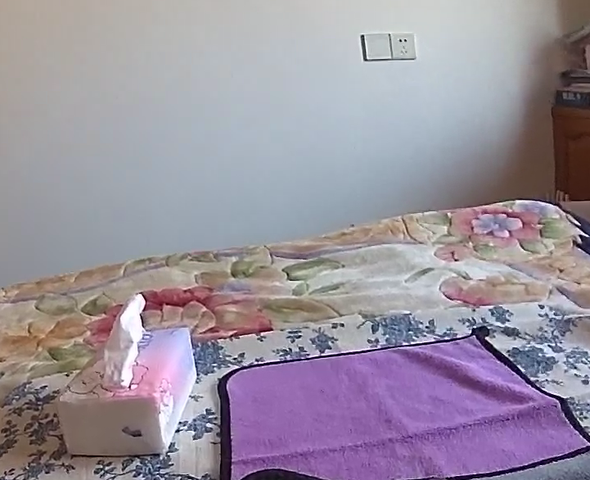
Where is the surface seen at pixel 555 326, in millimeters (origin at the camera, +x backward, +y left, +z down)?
(-654, -302, 89)

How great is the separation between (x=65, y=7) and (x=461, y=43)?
1.228 metres

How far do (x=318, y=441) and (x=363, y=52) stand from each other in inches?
61.98

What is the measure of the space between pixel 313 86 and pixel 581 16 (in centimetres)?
103.3

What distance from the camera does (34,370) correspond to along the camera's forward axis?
27.73 inches

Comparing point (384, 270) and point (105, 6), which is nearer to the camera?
point (384, 270)

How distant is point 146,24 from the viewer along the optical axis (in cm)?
170.5

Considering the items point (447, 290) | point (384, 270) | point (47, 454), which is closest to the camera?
point (47, 454)

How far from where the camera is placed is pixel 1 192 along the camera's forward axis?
1.726m

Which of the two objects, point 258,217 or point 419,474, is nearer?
point 419,474

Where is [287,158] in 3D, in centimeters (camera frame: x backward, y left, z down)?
(-186.7, 2.0, -25.1)

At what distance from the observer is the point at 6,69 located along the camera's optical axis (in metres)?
1.651

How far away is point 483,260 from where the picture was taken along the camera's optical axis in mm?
1009

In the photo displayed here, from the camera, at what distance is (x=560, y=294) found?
2.704 ft

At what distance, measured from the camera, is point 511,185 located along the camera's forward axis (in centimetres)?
200.4

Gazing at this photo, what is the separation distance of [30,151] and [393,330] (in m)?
1.418

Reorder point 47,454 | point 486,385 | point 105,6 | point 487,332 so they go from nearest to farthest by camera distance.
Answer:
point 47,454
point 486,385
point 487,332
point 105,6

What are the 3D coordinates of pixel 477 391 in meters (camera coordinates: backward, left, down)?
(-0.524, -0.168, 0.131)

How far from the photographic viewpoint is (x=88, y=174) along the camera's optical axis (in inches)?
69.67

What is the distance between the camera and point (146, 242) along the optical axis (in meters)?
1.843

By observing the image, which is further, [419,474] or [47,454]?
[47,454]

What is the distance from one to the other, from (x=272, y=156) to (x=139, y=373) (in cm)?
141.2

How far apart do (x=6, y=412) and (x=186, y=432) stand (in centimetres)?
21.6
